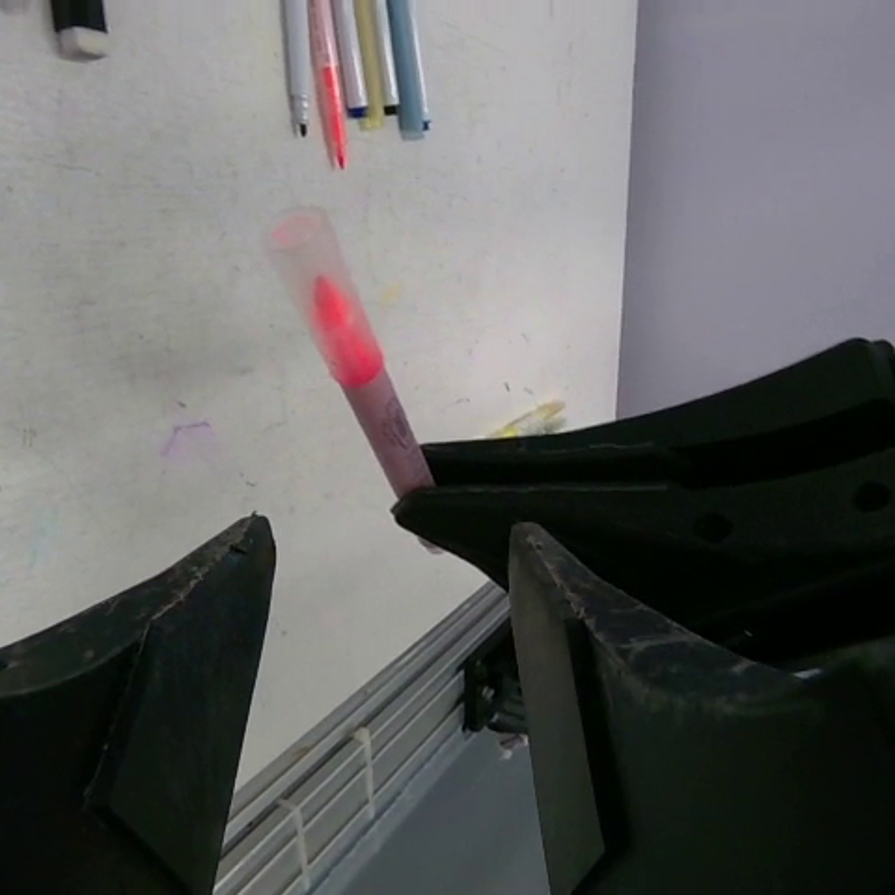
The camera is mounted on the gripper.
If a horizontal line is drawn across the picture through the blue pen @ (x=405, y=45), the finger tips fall below it.
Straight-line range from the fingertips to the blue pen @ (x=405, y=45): 32.6 cm.
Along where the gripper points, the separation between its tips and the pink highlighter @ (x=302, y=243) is 3.2 cm.
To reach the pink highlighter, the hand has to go left.
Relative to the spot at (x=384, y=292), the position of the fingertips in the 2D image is lower.
